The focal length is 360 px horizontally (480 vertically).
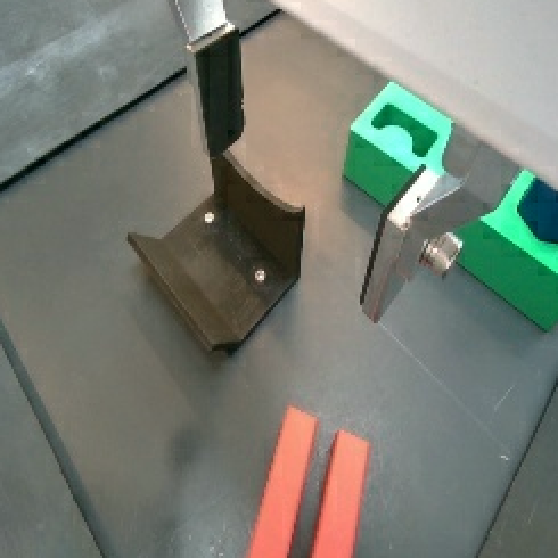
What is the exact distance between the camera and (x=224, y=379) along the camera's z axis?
0.30m

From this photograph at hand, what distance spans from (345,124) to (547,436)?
12.48 inches

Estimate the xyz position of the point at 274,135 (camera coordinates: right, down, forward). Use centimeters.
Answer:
(-0.6, -13.2, 43.3)

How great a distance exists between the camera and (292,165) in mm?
411

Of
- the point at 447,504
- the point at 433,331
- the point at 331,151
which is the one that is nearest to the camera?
the point at 447,504

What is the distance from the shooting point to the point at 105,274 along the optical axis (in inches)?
13.48

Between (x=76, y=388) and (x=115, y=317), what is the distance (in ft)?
0.18

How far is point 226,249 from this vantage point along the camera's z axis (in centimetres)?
34.9

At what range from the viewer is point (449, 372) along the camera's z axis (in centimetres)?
30.5

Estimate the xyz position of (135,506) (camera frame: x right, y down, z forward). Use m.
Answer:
(-0.105, 0.125, 0.257)

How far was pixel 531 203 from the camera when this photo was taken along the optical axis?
1.003 feet

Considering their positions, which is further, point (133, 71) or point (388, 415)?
point (133, 71)

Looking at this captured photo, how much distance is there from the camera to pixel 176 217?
1.228 feet

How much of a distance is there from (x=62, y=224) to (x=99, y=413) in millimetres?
171

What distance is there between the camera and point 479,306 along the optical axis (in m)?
0.33

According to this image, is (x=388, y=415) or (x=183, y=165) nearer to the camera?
(x=388, y=415)

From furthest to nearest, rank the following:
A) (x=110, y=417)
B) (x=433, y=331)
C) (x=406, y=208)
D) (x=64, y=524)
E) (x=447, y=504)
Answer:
(x=433, y=331), (x=110, y=417), (x=447, y=504), (x=64, y=524), (x=406, y=208)

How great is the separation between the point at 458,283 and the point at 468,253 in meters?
0.02

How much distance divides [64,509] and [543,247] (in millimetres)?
402

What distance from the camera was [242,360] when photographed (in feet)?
1.01

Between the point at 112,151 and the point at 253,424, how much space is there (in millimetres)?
299

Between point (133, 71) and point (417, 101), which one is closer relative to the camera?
point (417, 101)

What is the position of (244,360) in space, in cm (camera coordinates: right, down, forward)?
(-2.9, 5.3, 30.7)
